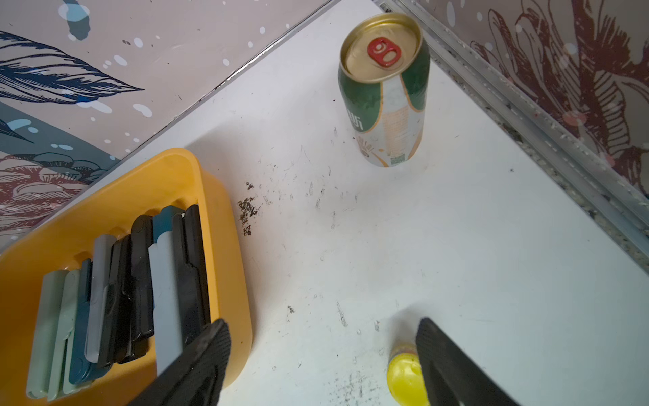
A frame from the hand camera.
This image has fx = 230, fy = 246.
After a 0.25 m push forward along its pointing axis, is the end effector still shy of the upright can at pixel (384, 92)? -> No.
How far should you strafe to line up with the upright can at pixel (384, 92)? [m] No need to be exact. -> Right by 0.04 m.
How far should the end effector advance along its axis to be level with the small yellow bottle at pixel (404, 376)? [m] No need to be exact. -> 0.03 m.
What is the up/down distance the TCP must travel in the tool frame to align with the upright can at pixel (384, 92)? [m] No need to be exact. -> Up by 0.08 m.
Does the end effector have to travel left to line up with the small yellow bottle at pixel (404, 376)? -> No.
quick one: wrist camera frame, up or down for the fingers to point at the small yellow bottle at pixel (404, 376) -> Down.
